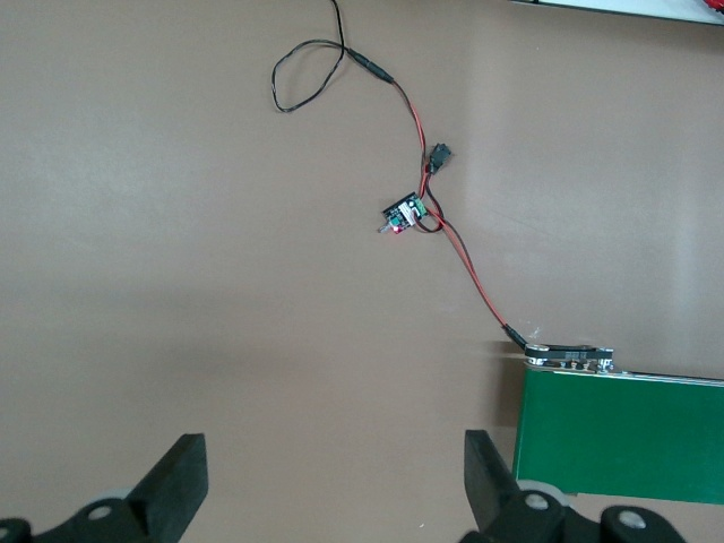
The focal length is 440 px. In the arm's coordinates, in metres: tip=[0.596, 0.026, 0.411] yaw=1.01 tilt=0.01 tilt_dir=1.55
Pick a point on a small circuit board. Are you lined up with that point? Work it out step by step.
Small circuit board: at (405, 212)
Where the gripper would land: (355, 297)
Error right in the image ≈ 0.068 m
Error up in the image ≈ 0.110 m
Image right, in the arm's axes = (cos(yaw), sin(yaw)) = (cos(1.01), sin(1.01)) = (0.532, 0.847)
Image up, in the arm's axes = (-sin(yaw), cos(yaw)) = (-0.847, 0.532)
Move = error right * image right + error up * image up = 0.068 * (0.532, 0.847) + 0.110 * (-0.847, 0.532) = (-0.057, 0.116) m
New position = tip + move = (0.596, 0.026) + (-0.057, 0.116) = (0.539, 0.142) m
Length of the move = sqrt((-0.057)^2 + 0.116^2) = 0.129 m
Lined up (within 0.02 m)? 0.129 >= 0.02, so no
